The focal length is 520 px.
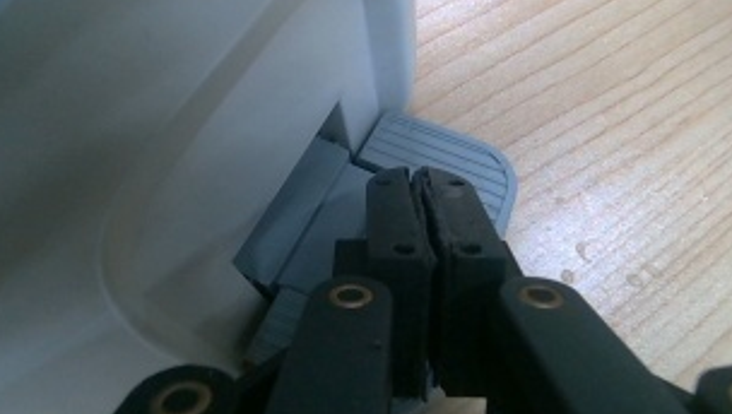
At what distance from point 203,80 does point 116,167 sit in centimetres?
1.5

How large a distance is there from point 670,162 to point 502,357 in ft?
0.28

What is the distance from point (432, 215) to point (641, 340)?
5.6 cm

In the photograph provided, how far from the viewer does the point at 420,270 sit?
0.08m

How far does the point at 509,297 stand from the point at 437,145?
0.06 m

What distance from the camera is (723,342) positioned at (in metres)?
0.11

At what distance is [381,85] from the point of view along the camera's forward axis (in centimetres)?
12.4

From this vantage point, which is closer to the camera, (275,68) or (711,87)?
(275,68)

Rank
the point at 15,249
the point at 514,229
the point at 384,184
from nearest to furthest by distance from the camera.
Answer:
1. the point at 15,249
2. the point at 384,184
3. the point at 514,229

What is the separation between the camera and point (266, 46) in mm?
76

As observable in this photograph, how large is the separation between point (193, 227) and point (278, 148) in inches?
0.95

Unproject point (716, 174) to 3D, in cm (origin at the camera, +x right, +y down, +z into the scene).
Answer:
(8.2, -0.8, 12.3)

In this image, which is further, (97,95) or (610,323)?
(610,323)

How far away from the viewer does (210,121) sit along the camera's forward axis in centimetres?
7.1

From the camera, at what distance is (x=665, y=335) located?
10.8 centimetres

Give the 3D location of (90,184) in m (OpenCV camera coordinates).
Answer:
(-0.026, -0.002, 0.050)

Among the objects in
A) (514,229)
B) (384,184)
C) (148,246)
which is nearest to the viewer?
(148,246)

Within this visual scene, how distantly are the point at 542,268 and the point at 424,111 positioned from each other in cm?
5.2

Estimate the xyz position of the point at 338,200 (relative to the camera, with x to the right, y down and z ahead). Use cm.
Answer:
(-0.6, -0.1, 10.6)

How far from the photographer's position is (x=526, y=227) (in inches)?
4.85

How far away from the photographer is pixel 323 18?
0.09 metres

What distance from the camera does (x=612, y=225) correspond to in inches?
4.74
